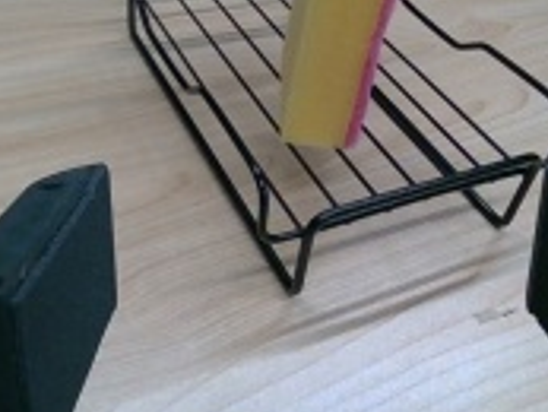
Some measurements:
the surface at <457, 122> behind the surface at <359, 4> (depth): 132mm
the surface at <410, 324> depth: 265mm
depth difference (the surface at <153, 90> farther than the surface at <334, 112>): 83mm
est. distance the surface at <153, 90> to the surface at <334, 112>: 120mm
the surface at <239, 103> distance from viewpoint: 347mm
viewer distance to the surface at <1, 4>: 380mm
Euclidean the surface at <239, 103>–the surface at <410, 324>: 145mm
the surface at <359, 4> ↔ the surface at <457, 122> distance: 151mm
